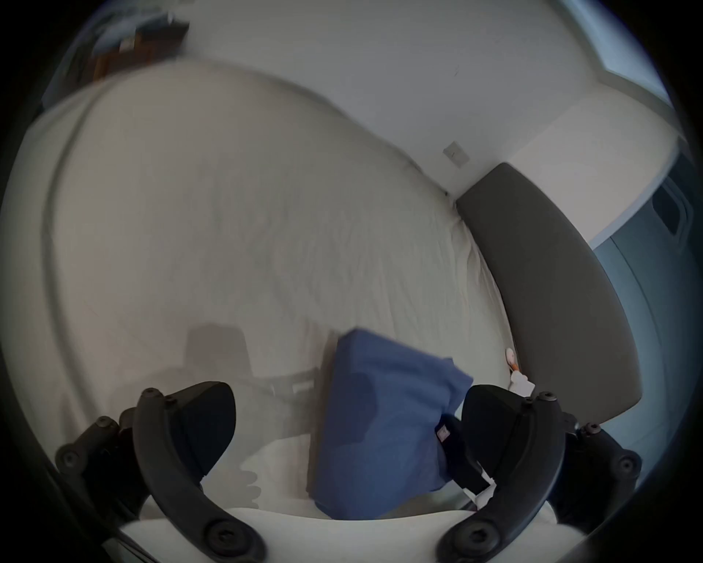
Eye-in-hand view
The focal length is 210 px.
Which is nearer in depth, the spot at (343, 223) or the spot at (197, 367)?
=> spot at (197, 367)
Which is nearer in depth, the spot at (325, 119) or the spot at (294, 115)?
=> spot at (294, 115)
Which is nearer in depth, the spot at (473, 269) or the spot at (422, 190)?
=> spot at (473, 269)
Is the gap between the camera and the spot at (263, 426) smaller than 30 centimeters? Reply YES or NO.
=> YES
